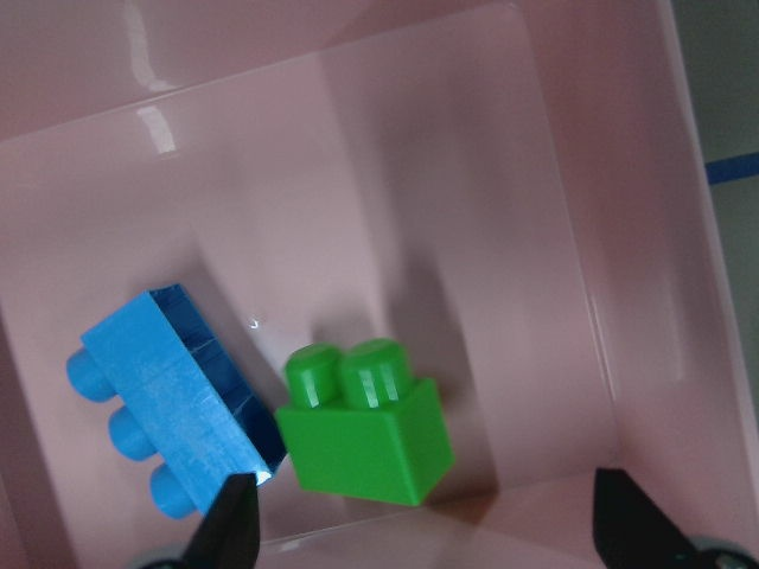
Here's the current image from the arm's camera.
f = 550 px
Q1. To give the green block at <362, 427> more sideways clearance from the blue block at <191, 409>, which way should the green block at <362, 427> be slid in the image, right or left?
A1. Right

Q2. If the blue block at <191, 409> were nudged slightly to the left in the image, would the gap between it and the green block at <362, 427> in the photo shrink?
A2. No

